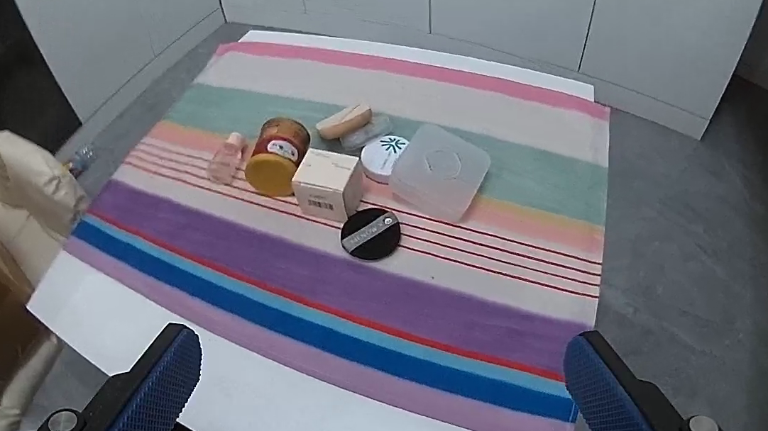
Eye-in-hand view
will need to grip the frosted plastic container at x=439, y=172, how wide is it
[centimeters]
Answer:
Close to 7.9 centimeters.
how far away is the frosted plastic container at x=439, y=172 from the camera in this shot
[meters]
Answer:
0.405 meters.
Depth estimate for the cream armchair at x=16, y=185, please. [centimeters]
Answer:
That's 46.3 centimeters.
